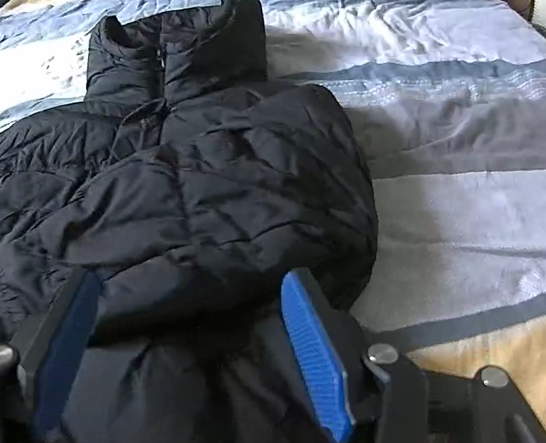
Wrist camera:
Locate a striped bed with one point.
(525, 148)

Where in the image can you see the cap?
No cap in view, so I can't say.

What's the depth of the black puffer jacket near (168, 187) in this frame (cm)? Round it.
Approximately 32 cm

